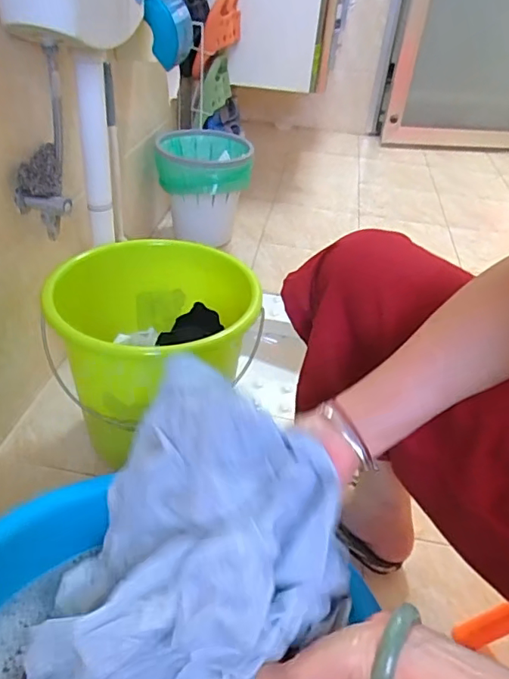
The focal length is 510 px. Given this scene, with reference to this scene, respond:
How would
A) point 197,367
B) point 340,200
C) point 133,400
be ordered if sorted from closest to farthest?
point 197,367 < point 133,400 < point 340,200

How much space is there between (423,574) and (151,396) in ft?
1.557

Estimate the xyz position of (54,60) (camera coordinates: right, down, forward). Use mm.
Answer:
(-290, -403, 718)

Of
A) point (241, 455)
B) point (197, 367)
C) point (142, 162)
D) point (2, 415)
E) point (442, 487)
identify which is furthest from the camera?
point (142, 162)

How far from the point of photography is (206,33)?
4.268 ft

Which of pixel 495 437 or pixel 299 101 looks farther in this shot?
pixel 299 101

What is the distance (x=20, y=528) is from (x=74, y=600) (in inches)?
5.84

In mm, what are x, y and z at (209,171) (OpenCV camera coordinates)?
(-112, -415, 1241)

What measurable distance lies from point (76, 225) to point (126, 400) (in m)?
0.461

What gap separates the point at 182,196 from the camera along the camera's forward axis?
129.3cm

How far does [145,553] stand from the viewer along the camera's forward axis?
42.2 centimetres

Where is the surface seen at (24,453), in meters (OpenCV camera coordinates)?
(-0.380, 0.187, 0.841)

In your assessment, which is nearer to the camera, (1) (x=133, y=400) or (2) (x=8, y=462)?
(1) (x=133, y=400)

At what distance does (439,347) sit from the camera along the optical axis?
1.392ft

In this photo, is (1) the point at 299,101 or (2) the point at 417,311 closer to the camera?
(2) the point at 417,311

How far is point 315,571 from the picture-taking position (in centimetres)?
35.3

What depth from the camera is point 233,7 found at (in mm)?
1441

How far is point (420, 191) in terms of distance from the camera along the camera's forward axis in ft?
6.401

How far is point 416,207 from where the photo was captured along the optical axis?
6.042 ft

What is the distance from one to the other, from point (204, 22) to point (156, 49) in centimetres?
40.9

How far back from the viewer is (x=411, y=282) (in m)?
0.530

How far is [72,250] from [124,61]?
1.406 ft

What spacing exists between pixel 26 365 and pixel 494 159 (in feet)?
7.238
